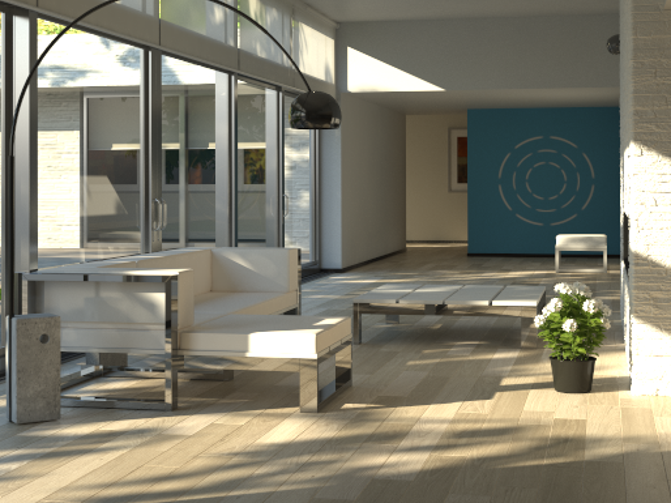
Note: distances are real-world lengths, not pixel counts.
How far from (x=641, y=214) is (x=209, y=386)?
243 cm

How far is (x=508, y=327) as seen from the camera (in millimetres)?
8714

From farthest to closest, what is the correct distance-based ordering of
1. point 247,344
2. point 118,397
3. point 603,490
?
1. point 118,397
2. point 247,344
3. point 603,490

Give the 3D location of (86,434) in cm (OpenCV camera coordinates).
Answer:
(-107, 78, 507)

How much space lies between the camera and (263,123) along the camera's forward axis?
11.6 metres

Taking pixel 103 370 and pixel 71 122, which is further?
pixel 71 122

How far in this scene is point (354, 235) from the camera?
48.7ft

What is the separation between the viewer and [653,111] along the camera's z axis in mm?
5798

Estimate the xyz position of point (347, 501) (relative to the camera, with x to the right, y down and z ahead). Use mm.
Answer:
(43, 841, 3982)

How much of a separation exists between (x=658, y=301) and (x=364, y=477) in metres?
2.25

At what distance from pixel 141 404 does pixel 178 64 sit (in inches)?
160

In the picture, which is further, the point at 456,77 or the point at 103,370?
the point at 456,77

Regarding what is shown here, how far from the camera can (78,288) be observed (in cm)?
572

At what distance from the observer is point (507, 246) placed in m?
17.1

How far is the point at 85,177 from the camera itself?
24.4 feet

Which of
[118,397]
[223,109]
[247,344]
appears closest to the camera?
[247,344]

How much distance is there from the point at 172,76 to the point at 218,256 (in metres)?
1.93

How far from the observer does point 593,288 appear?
12.0 m

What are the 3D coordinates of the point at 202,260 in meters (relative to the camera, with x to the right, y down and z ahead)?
(-0.85, 0.06, 7.51)

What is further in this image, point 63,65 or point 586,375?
point 63,65

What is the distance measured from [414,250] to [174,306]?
44.7ft

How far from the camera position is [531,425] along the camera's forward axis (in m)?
5.19

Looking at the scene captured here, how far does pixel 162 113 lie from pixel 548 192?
9.31 meters
